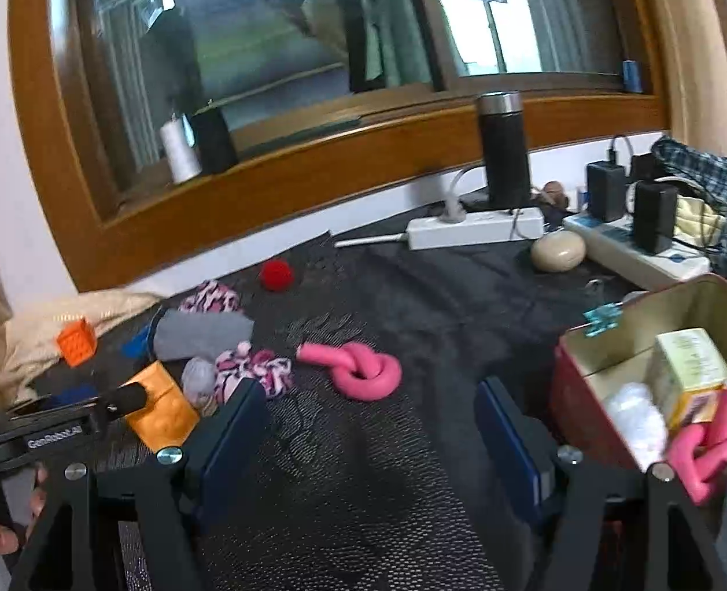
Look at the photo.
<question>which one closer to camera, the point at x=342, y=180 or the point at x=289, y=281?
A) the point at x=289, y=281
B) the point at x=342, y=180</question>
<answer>A</answer>
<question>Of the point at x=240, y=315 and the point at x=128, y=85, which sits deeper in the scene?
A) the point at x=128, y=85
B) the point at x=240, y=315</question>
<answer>A</answer>
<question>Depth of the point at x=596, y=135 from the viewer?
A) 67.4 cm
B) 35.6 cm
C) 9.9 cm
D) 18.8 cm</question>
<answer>A</answer>
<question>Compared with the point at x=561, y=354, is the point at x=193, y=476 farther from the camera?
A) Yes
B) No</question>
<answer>B</answer>
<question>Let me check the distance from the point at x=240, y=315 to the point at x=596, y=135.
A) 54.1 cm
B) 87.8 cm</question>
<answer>B</answer>
